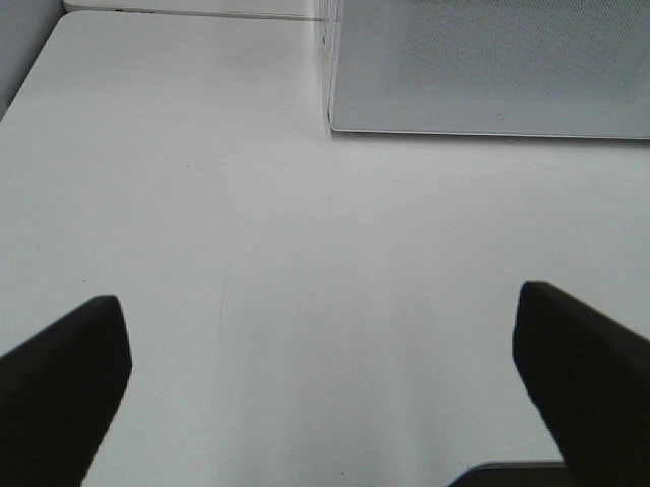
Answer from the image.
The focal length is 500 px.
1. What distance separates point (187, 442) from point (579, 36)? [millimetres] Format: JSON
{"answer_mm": 460}
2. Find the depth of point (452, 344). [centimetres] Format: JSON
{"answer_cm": 39.2}
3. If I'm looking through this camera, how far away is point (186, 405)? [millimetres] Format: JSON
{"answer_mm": 349}
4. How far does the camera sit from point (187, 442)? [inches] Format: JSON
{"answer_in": 13.1}
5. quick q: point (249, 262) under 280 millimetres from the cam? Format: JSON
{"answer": false}
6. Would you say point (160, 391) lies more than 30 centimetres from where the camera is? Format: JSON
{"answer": true}
